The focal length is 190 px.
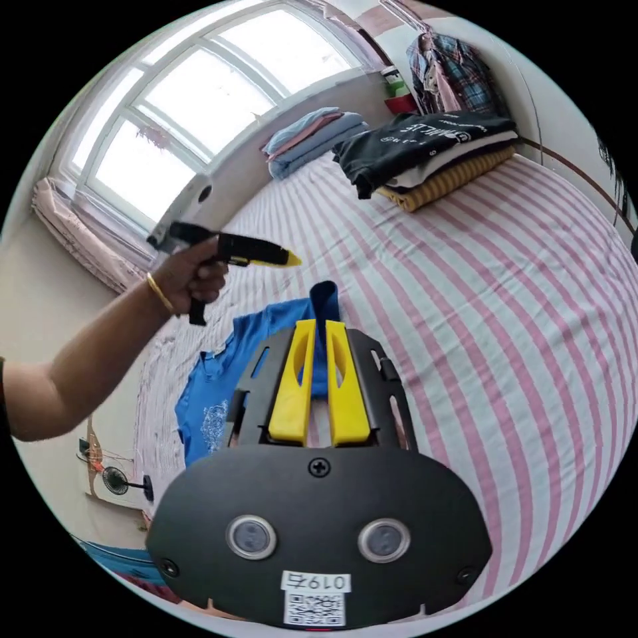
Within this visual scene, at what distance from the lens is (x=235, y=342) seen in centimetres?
38.4

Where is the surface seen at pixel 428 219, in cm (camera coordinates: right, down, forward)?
(16.5, -15.9, 22.9)

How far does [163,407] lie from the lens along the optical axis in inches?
23.46

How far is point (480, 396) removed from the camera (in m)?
0.124

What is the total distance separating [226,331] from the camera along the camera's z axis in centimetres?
44.6

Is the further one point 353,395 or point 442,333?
point 442,333

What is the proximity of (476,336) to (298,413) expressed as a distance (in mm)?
181

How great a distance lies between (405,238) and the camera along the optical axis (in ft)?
0.798

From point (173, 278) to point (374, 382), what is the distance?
25.1cm

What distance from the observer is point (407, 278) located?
218 millimetres

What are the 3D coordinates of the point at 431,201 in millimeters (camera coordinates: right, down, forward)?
(184, -204, 237)

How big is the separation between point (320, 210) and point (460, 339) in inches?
16.96

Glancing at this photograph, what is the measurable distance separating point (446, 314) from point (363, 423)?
169mm

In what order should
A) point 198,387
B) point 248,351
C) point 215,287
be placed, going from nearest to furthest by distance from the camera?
point 215,287, point 248,351, point 198,387

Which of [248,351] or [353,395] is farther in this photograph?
[248,351]

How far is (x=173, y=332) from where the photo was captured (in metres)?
0.877

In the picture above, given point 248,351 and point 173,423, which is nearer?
point 248,351

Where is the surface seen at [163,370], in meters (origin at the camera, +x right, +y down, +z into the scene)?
(-0.826, 0.242, 0.756)

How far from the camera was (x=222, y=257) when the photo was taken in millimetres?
202

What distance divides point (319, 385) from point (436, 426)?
0.142 meters

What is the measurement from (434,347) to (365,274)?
0.143m

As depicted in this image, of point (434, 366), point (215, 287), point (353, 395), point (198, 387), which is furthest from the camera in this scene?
point (198, 387)

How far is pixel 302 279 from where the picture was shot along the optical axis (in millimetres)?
346
